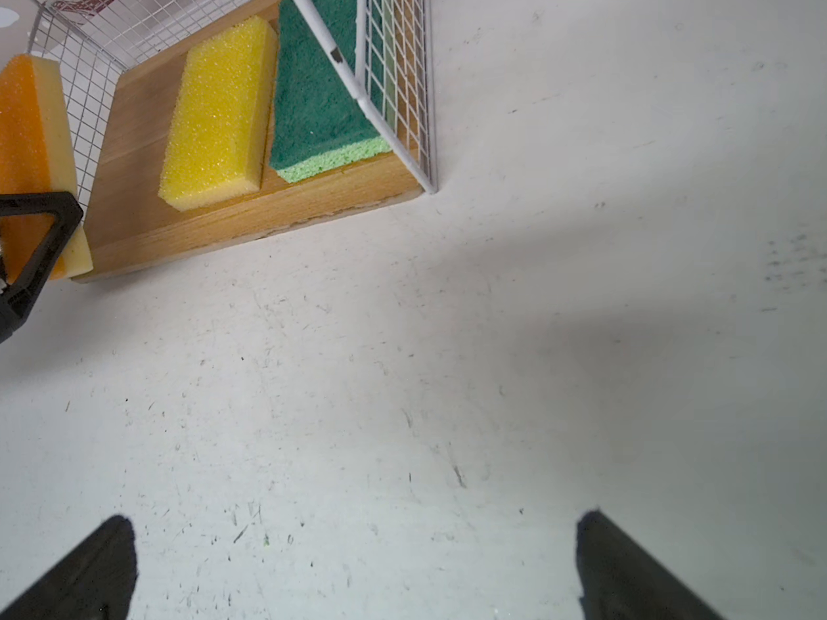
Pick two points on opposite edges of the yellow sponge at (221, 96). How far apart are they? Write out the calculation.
Actual size: about 12.0 cm
Edges: (207, 204), (231, 27)
Size in the image = sqrt((231 - 207)^2 + (204 - 27)^2) = 179 px
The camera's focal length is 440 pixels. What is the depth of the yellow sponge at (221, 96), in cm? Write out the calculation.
Depth = focal length * actual size / size in the image = 440 * 12.0 / 179 = 29.5 cm
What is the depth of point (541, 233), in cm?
19.8
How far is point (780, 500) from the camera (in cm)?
13.9
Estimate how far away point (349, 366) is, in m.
0.226
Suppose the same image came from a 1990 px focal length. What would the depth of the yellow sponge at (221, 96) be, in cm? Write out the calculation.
Depth = focal length * actual size / size in the image = 1990 * 12.0 / 179 = 133.4 cm
